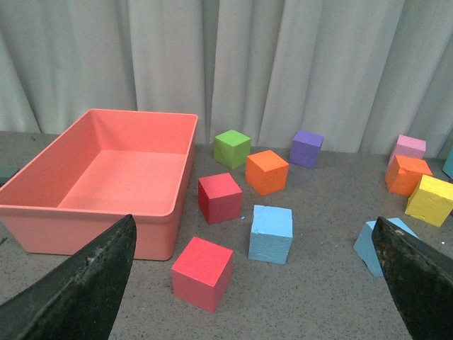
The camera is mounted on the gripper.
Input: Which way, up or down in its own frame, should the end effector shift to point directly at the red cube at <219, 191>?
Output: It's down in the gripper's frame.
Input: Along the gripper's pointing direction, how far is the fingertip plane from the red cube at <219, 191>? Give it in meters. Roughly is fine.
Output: Approx. 0.32m.
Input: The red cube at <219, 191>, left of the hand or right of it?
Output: Going by the photo, left.
